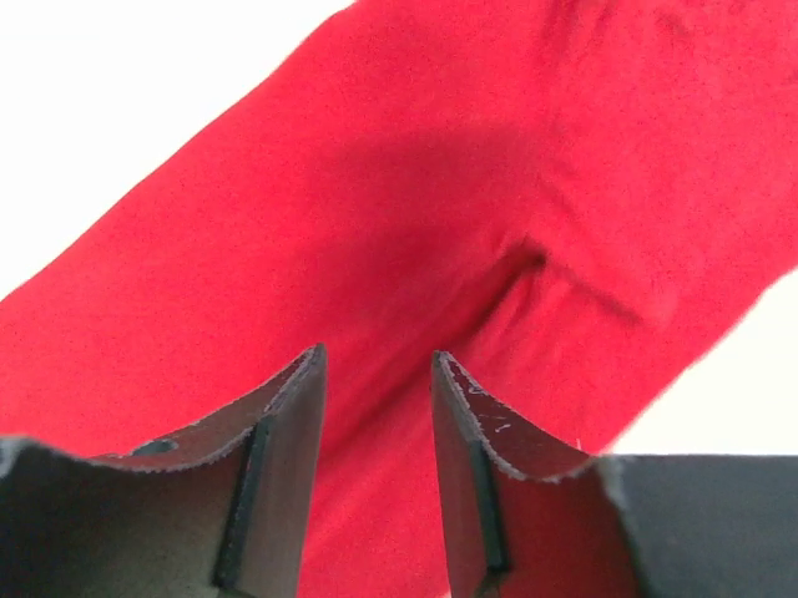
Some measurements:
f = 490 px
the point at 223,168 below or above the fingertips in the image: above
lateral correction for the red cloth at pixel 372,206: 0.5 centimeters to the left
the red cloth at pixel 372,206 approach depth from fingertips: 7.6 centimeters
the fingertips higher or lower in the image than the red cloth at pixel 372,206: lower
